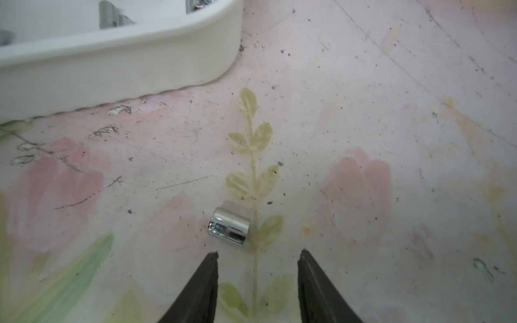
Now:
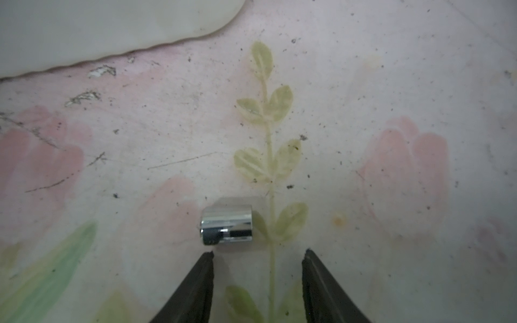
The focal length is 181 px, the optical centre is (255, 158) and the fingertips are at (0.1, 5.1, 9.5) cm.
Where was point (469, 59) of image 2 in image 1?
[406, 103]
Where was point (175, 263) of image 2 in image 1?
[178, 266]
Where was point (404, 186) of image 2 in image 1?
[357, 202]
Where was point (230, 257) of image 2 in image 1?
[222, 259]
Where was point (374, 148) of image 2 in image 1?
[335, 172]
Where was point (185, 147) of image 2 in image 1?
[187, 172]
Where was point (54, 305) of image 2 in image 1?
[77, 303]
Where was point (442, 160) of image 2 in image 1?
[386, 181]
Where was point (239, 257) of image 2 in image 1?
[229, 260]
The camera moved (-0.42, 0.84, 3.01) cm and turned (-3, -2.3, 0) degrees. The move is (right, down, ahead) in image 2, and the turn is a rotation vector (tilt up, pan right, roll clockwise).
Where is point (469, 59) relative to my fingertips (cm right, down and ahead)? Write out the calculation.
Same point in image 1: (406, 103)
Lens distortion: small
Without the rotation = (406, 103) rotated by (3, 2.3, 0) degrees = (422, 90)
Disparity in x = 422 − 469 = -47 px
Pixels from centre = 422 − 255 = 167 px
Depth = (focal length × move right − pixels from centre × move ahead) ÷ disparity = (181 × (-0.42) − 167 × 3.01) ÷ (-47) = (-76.02 − 502.67) ÷ (-47) = -578.69 ÷ (-47) = 12.3 cm
Right of the camera ≈ 14.6 cm
Down from the camera ≈ -6.3 cm
From the fingertips = (right, down, depth) − fingertips = (14.6, -6.3, 12.3) − (0.1, 5.1, 9.5) = (14.5, -11.4, 2.8) cm
Would the fingertips close on that exact spot? no
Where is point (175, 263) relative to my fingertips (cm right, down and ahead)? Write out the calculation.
Same point in image 1: (178, 266)
Lens distortion: small, but non-square pixels can throw off triangulation
Depth ≈ 9.9 cm
Right of the camera ≈ -4.4 cm
Down from the camera ≈ 5.4 cm
From the fingertips = (right, down, depth) − fingertips = (-4.4, 5.4, 9.9) − (0.1, 5.1, 9.5) = (-4.5, 0.3, 0.4) cm
Would the fingertips close on that exact spot? maybe
